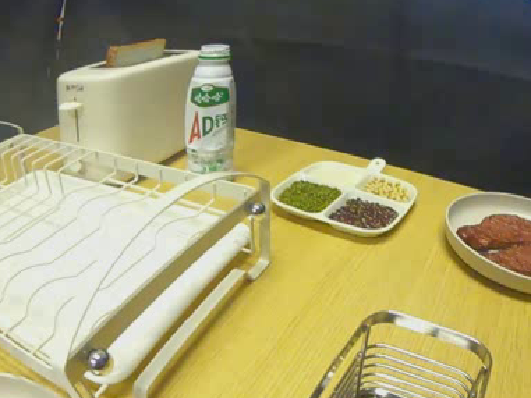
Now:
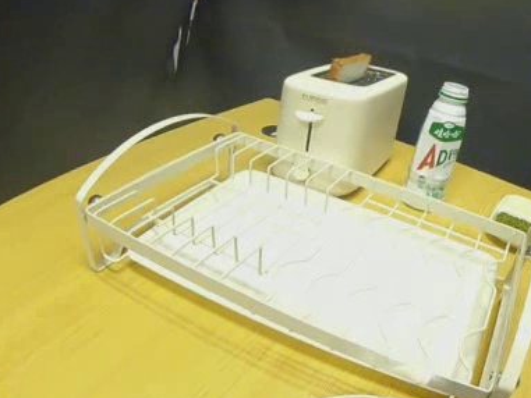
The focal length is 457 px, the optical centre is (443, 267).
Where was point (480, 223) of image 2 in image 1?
[213, 186]
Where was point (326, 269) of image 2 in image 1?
[59, 258]
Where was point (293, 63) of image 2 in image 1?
hidden
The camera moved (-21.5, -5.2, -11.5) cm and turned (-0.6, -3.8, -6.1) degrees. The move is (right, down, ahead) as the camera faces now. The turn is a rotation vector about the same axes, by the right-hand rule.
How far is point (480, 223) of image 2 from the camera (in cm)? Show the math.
Same point in image 1: (213, 186)
Lens distortion: too large to triangulate
Depth ~ 50.1 cm
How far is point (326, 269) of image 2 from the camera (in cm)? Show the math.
Same point in image 1: (59, 258)
Lens distortion: too large to triangulate
Depth ~ 45.0 cm
